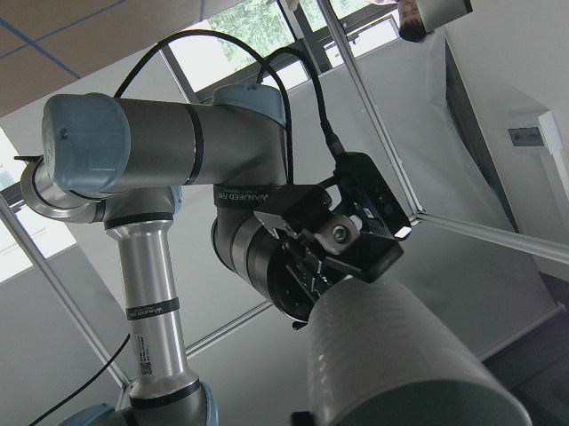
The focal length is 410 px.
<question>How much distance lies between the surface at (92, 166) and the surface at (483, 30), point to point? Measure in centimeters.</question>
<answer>283.0 cm.</answer>
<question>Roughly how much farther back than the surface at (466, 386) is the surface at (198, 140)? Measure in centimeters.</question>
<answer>22.9 cm.</answer>
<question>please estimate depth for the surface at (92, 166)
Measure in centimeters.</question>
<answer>31.3 cm.</answer>
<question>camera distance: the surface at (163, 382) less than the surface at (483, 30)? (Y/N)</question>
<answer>Y.</answer>
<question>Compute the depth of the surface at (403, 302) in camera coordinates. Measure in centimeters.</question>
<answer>16.7 cm.</answer>
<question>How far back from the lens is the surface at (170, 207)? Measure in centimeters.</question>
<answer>59.6 cm.</answer>
